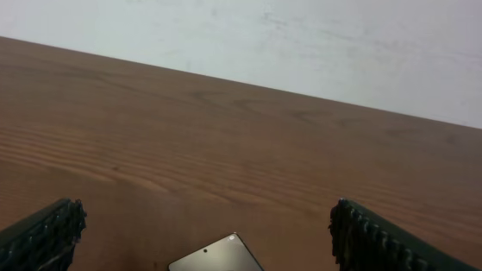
tool-frame planar gripper move to the phone	right 1.7 centimetres and down 15.5 centimetres
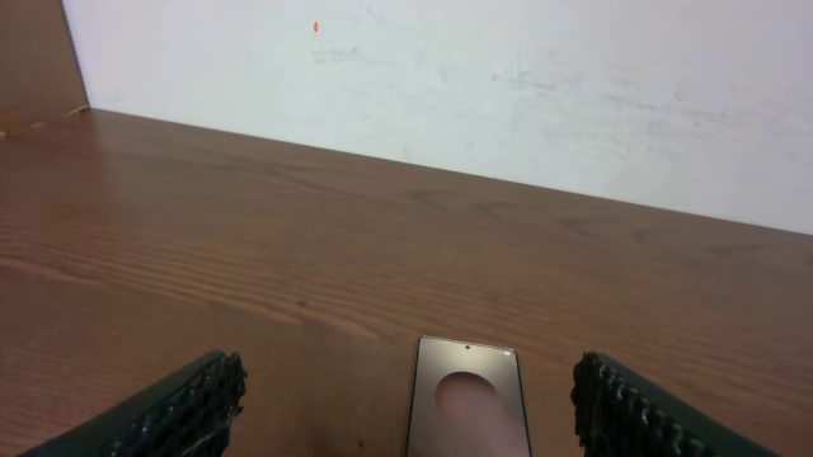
tool-frame planar gripper move to the phone	right 3.8 centimetres and down 15.8 centimetres
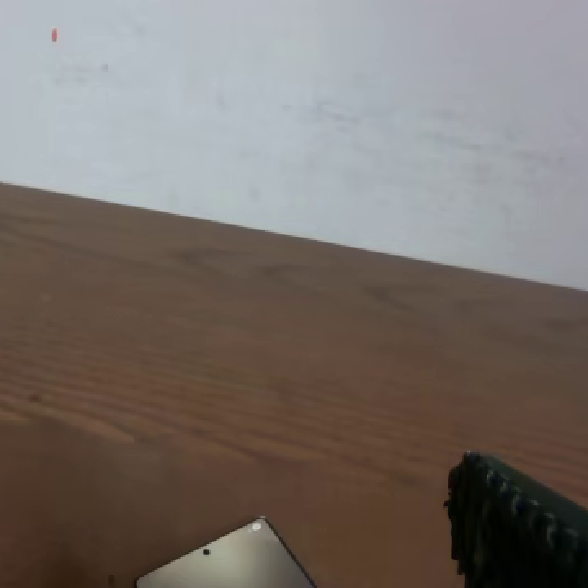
tool-frame planar gripper move to the phone	right 1.5 centimetres and down 15.5 centimetres
